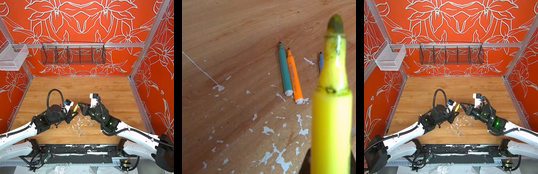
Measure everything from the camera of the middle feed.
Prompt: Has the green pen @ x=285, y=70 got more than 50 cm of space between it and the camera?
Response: No

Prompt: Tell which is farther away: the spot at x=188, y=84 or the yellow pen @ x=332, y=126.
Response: spot at x=188, y=84

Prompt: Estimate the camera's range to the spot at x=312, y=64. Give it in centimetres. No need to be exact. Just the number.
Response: 34

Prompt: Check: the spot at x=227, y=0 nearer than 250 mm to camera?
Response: No

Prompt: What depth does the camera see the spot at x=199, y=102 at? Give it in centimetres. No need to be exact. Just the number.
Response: 30

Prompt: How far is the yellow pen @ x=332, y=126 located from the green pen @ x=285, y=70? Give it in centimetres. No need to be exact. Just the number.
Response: 27

